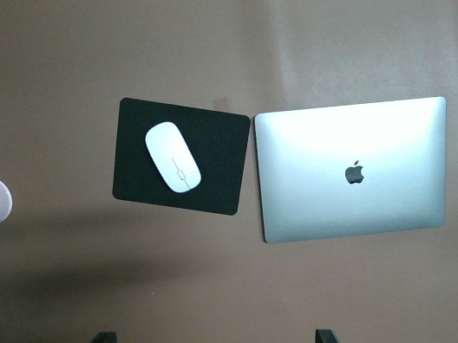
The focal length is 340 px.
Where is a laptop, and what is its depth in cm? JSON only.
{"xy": [356, 169], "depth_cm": 53.9}
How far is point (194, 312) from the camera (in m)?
0.587
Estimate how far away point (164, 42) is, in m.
0.505
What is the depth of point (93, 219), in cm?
55.4
